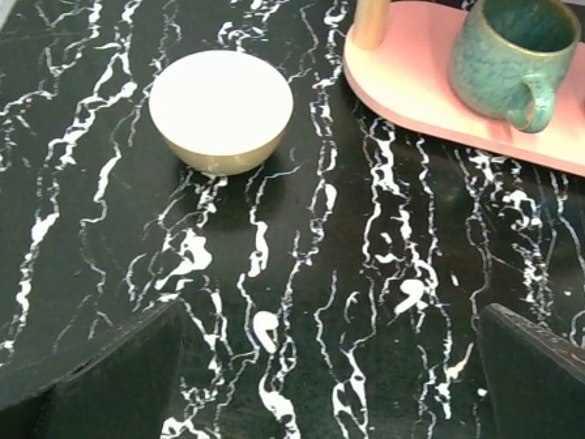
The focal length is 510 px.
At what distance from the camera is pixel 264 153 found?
429mm

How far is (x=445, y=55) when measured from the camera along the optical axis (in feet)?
1.716

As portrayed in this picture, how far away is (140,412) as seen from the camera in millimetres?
118

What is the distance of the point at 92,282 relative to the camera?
0.410 meters

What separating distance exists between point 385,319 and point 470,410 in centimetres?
9.5

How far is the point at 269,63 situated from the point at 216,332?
29.5 cm

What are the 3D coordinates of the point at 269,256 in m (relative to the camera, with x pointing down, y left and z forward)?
(0.032, 0.018, 0.429)

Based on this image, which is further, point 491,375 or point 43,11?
point 43,11

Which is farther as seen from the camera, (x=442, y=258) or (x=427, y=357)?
(x=442, y=258)

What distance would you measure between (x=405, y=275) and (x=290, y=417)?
0.151m

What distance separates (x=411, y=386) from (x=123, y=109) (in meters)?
0.363

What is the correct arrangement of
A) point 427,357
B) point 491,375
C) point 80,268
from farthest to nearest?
point 80,268, point 427,357, point 491,375

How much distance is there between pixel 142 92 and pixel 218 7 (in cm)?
14.7

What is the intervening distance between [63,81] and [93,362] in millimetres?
484

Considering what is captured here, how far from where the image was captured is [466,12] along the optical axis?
0.571 m

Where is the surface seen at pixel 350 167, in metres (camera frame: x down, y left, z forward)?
(-0.048, -0.055, 0.480)

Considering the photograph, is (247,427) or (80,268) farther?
(80,268)

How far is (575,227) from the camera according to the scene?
0.458 meters

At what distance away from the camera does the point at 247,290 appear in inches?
16.21

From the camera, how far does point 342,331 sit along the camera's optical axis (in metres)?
0.398

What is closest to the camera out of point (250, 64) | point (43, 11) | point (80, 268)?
point (80, 268)

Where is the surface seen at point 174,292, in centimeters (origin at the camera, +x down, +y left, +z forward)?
(5.8, 9.2, 40.9)

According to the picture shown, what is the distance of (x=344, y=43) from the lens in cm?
56.8
